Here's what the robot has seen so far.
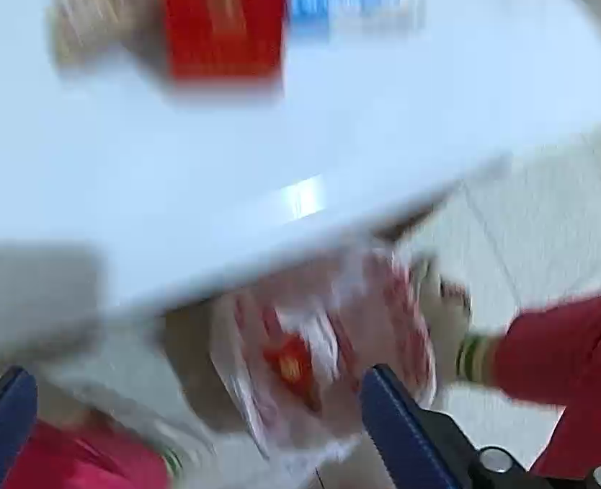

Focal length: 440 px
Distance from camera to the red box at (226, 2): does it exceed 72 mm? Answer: yep
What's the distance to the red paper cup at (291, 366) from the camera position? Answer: From the lens, the red paper cup at (291, 366) is about 622 mm away.
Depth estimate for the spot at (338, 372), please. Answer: The depth of the spot at (338, 372) is 641 mm.
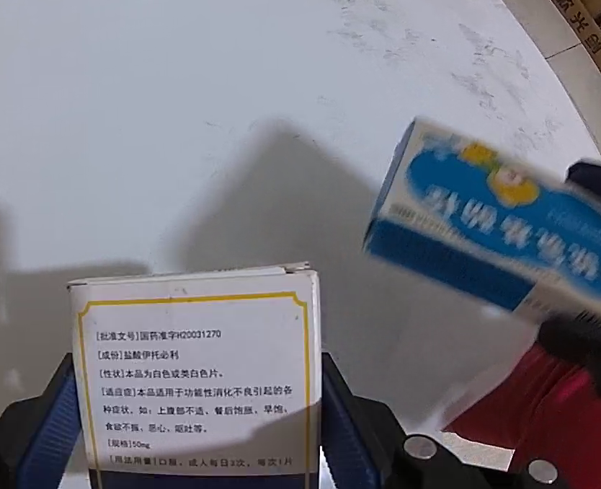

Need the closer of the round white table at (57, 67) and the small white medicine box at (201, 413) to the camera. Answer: Weighing the round white table at (57, 67) against the small white medicine box at (201, 413) for camera distance, the nearer is the small white medicine box.
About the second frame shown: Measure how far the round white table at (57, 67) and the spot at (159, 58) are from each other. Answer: The vector from the round white table at (57, 67) to the spot at (159, 58) has a length of 56 mm.
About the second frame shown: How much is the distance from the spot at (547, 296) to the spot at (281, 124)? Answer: The straight-line distance between the spot at (547, 296) and the spot at (281, 124) is 158 mm.
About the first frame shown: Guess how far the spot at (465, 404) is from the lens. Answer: The range from the camera to the spot at (465, 404) is 729 mm.
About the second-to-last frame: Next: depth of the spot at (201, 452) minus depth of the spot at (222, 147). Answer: The range offset of the spot at (201, 452) beyond the spot at (222, 147) is 405 mm.
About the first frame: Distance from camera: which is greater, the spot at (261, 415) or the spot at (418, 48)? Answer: Comparing the spot at (261, 415) with the spot at (418, 48), the object at greater depth is the spot at (261, 415).
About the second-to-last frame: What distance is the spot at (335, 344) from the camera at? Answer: The camera is separated from the spot at (335, 344) by 655 mm.
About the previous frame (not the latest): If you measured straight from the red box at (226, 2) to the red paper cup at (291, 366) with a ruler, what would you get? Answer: The vector from the red box at (226, 2) to the red paper cup at (291, 366) has a length of 533 mm.
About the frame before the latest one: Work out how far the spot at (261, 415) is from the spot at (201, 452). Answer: The 3D distance between the spot at (261, 415) and the spot at (201, 452) comes to 160 mm.
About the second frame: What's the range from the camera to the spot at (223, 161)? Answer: The camera is separated from the spot at (223, 161) by 209 mm.
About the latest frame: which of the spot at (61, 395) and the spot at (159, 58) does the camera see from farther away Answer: For the spot at (61, 395) versus the spot at (159, 58), the deeper object is the spot at (159, 58).
